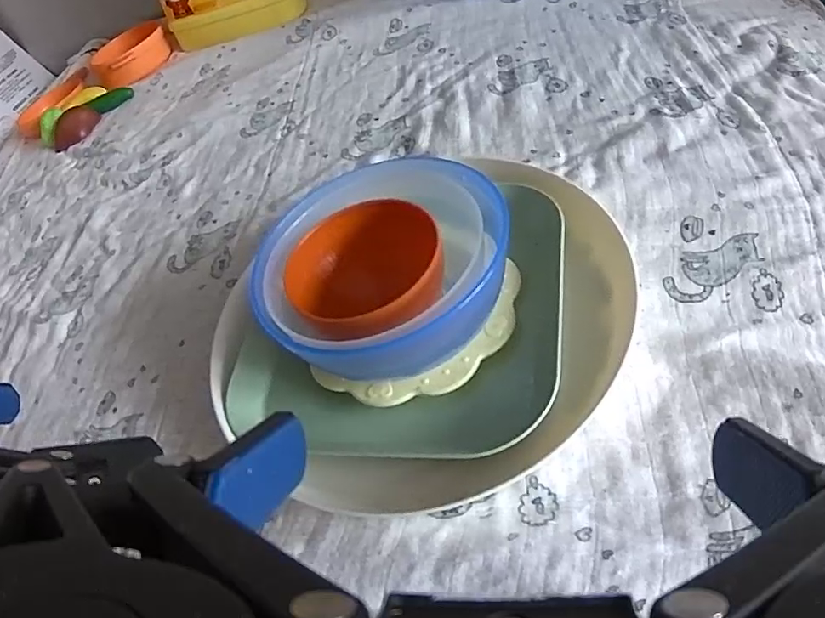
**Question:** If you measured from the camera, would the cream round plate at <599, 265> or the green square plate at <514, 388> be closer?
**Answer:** green square plate

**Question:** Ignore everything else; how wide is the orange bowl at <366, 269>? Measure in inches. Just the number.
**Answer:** 2.5

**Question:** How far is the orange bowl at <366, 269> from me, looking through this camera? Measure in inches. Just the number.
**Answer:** 10.0

